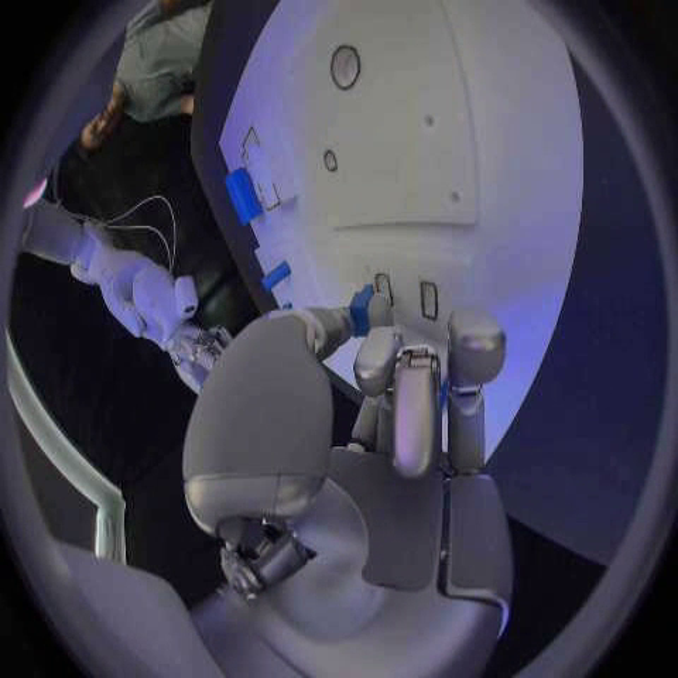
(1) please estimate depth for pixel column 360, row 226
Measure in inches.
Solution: 5.2 inches.
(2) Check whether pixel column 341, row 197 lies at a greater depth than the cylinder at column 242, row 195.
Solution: No.
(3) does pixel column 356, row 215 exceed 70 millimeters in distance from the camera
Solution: Yes.
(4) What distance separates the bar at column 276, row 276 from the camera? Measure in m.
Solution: 0.224 meters.
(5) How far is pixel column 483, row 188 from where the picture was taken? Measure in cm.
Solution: 6.3 centimeters.
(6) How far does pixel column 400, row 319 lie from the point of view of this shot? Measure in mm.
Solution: 146 millimeters.
